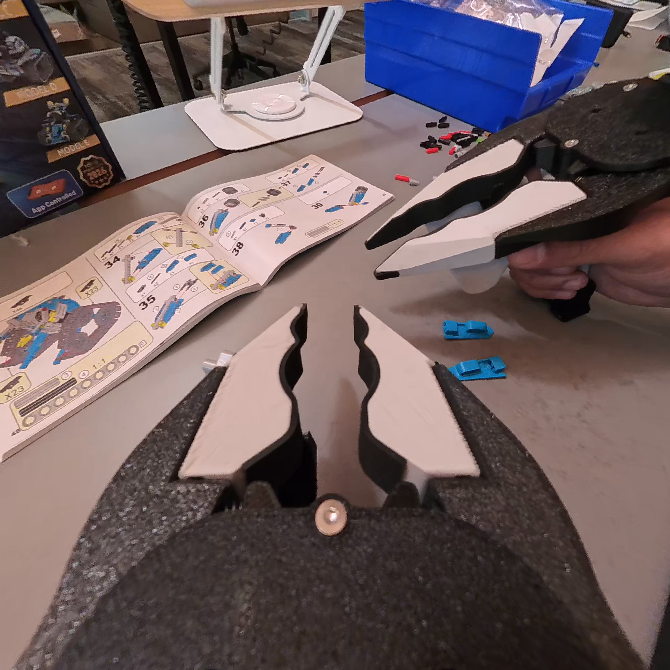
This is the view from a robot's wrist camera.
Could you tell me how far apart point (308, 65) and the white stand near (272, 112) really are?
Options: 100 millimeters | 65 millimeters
100 millimeters
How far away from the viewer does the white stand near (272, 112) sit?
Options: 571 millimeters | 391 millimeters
391 millimeters
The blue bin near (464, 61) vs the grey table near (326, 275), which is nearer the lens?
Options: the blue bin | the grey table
the grey table
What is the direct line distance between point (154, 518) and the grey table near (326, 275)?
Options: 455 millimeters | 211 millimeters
211 millimeters
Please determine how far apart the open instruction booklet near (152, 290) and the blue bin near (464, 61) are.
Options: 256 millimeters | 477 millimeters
477 millimeters
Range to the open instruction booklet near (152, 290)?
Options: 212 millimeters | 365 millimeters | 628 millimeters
212 millimeters
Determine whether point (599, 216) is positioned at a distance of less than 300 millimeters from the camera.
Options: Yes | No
Yes
